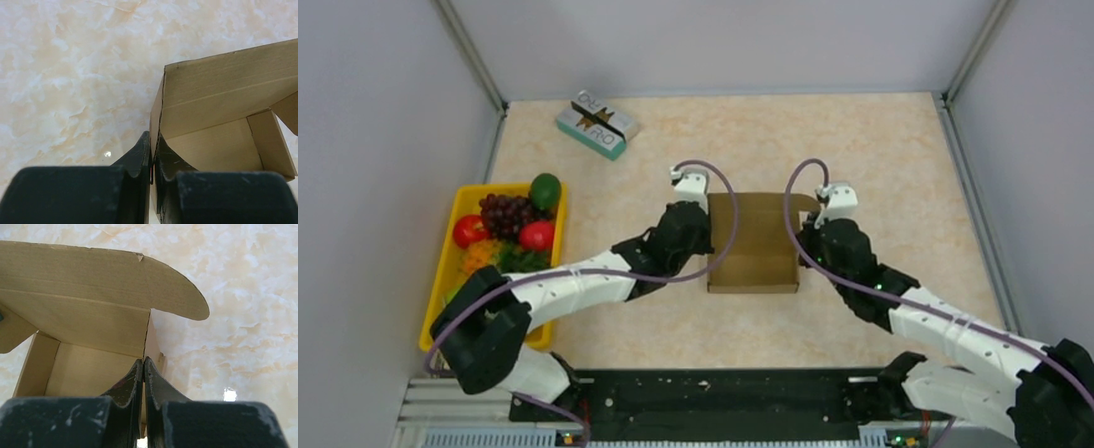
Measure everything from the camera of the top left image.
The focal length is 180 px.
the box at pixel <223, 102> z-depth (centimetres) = 17
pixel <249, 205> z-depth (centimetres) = 3
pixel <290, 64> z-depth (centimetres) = 13
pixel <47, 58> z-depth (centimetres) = 25
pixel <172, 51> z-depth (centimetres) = 29
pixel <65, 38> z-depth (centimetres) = 26
